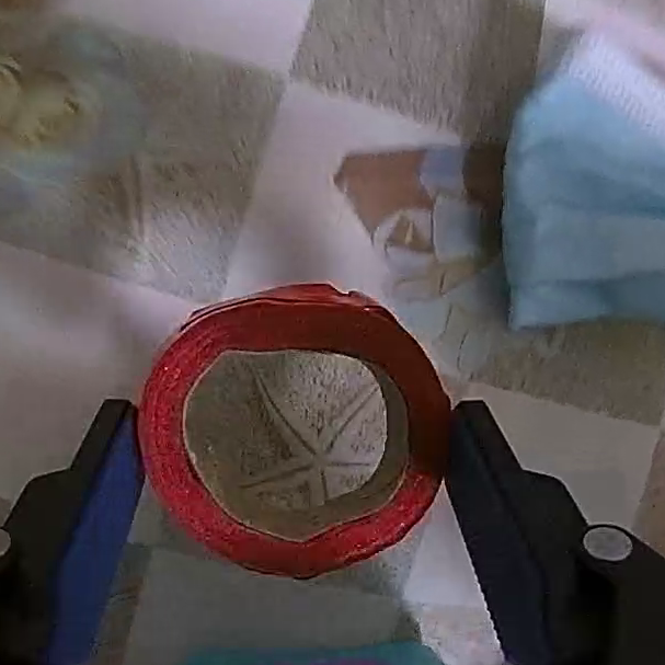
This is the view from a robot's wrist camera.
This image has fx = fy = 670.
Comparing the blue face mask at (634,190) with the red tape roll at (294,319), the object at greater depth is the blue face mask.
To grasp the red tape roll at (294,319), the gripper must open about 5.5 cm.
